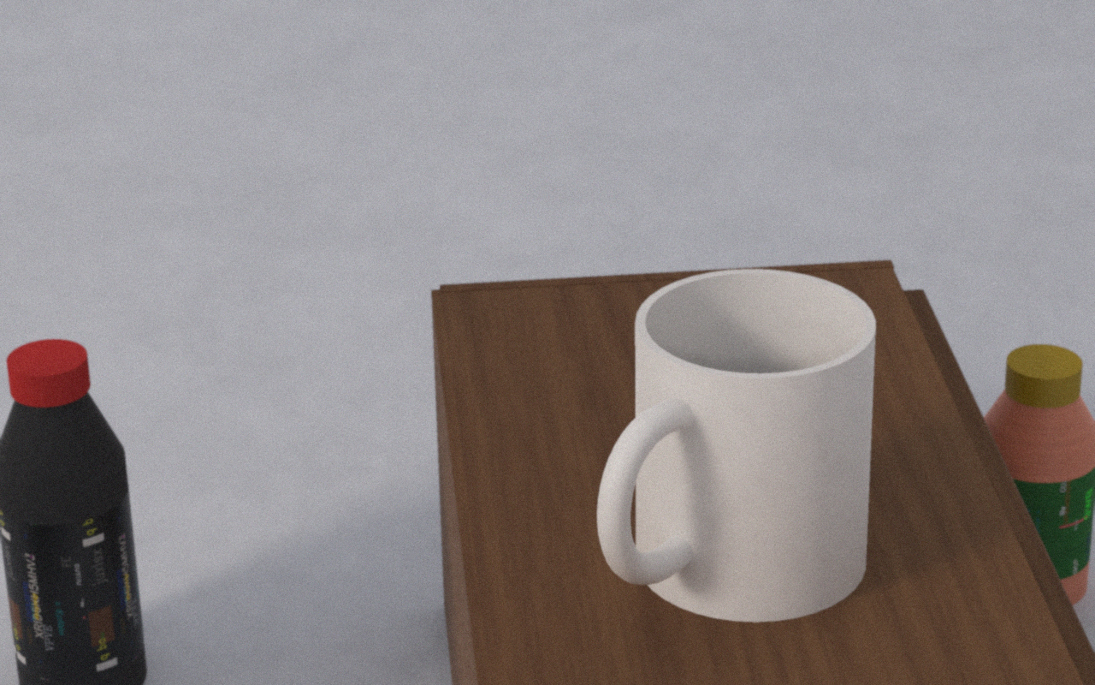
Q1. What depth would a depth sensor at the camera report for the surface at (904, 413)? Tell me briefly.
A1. 0.988 meters, roughly.

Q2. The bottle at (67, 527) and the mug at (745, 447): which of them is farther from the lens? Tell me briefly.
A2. The bottle, I'd say.

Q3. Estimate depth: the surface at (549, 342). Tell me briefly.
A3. Approximately 1.041 meters.

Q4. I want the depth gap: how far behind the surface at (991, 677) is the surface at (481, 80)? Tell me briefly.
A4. Around 0.817 meters, I think.

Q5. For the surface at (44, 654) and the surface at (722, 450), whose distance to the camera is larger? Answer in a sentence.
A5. The surface at (44, 654) sits farther back.

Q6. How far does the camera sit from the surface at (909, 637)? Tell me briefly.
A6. 0.862 meters, roughly.

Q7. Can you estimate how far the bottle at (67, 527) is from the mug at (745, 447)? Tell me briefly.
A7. Approximately 0.318 meters.

